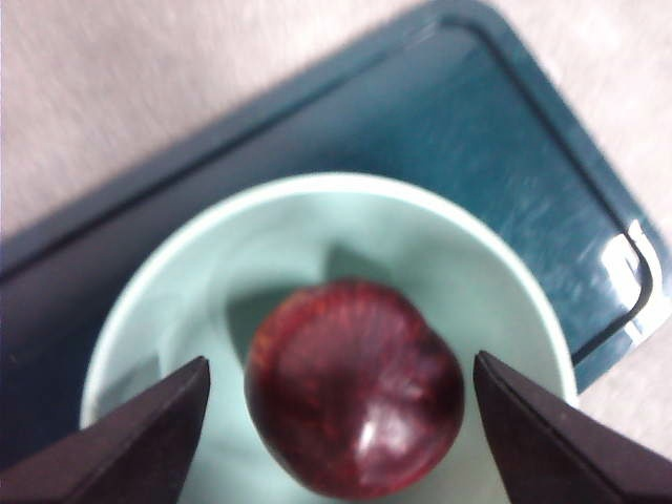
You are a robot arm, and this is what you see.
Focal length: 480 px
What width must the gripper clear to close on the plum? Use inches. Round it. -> About 2 in
